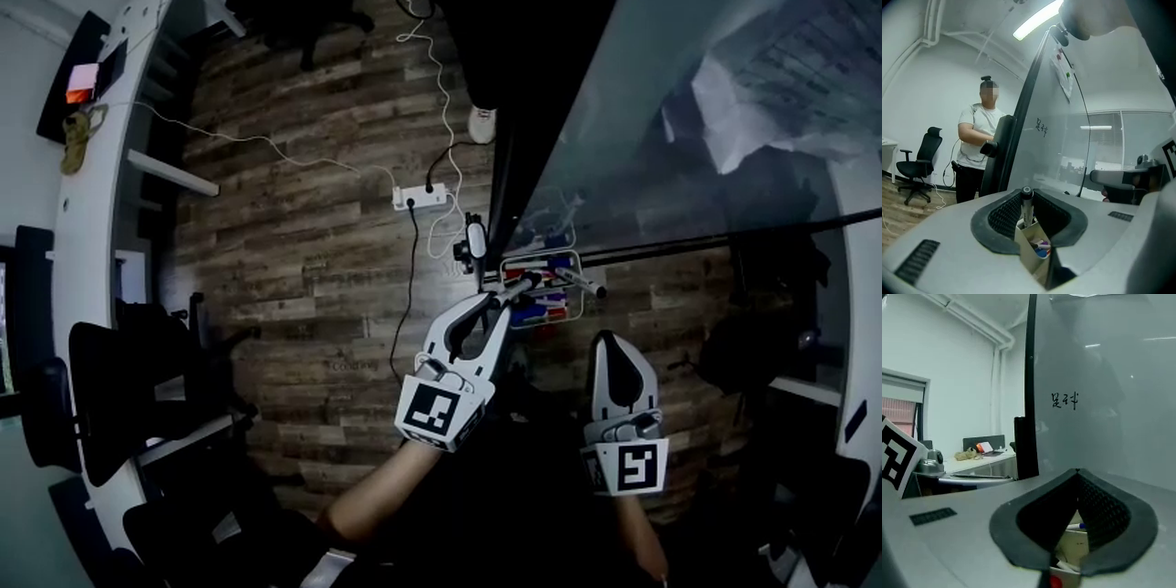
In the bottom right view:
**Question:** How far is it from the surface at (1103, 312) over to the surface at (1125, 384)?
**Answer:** 14.5 cm

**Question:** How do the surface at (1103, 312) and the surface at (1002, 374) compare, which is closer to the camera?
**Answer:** the surface at (1103, 312)

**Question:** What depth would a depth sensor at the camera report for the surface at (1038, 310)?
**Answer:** 21.9 cm

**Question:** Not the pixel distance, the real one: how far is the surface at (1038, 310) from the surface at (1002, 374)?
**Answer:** 280.5 cm

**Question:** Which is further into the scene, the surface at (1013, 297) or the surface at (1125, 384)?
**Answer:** the surface at (1013, 297)

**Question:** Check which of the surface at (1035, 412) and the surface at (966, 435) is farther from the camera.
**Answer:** the surface at (966, 435)

